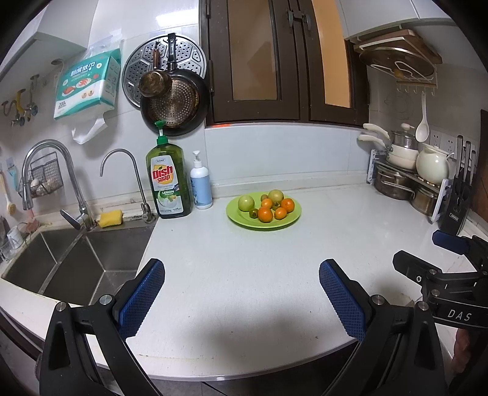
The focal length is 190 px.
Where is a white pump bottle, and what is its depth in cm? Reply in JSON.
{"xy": [200, 183], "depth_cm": 55.5}
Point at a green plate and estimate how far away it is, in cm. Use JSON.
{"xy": [238, 217], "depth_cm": 51.5}
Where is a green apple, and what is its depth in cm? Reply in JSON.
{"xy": [246, 203], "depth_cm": 54.7}
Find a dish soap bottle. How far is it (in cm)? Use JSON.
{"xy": [168, 183], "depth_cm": 50.2}
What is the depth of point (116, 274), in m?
0.598
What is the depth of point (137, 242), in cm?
56.6
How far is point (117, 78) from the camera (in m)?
0.414
